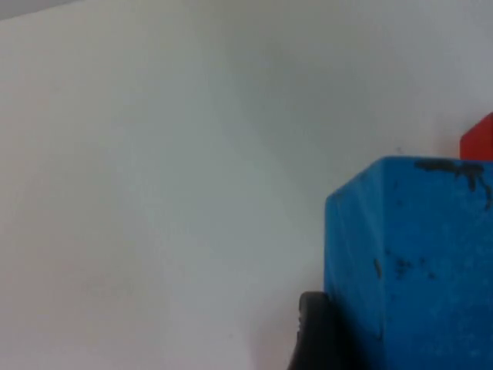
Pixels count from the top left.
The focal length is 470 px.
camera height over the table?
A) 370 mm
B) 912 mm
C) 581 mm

A

